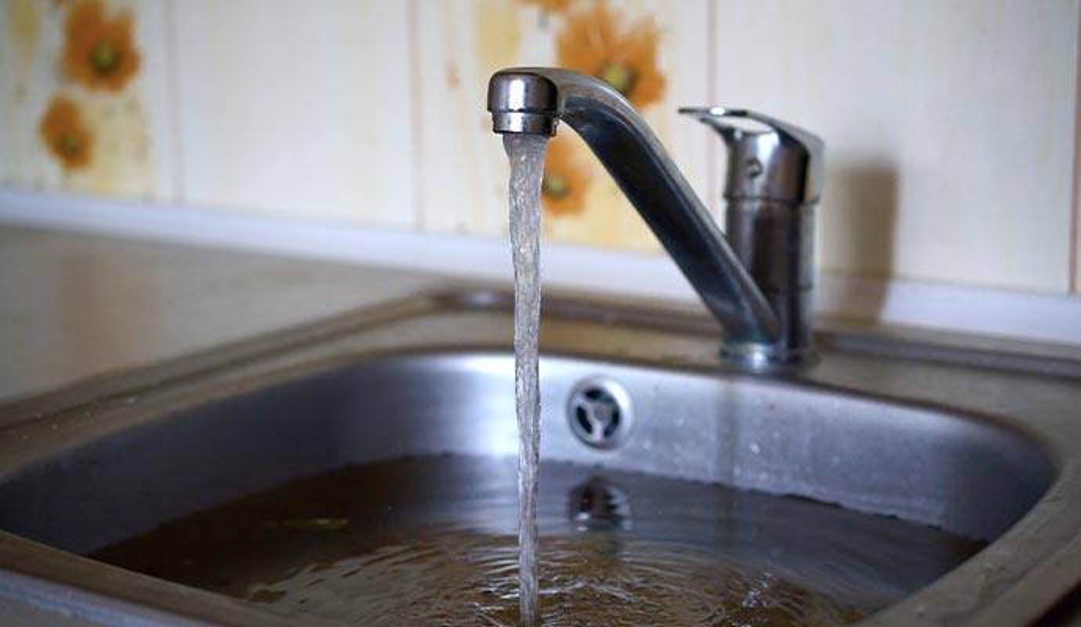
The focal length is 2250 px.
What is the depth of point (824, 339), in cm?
117.7
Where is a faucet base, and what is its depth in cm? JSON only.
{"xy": [766, 356], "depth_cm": 112.9}
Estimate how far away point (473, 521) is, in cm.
108.6
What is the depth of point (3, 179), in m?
1.628
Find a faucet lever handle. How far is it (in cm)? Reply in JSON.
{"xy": [766, 155], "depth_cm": 109.6}
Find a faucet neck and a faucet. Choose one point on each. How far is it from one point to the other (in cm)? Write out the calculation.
Faucet neck: at (649, 196), depth ≈ 104.5 cm
Faucet: at (682, 221), depth ≈ 105.3 cm
Gap across the image ≈ 1.9 cm
Depth gap = 105.3 - 104.5 = 0.8 cm
Total distance = √(gap across the image² + depth gap²) = √(1.9² + 0.8²) = 2.1 cm
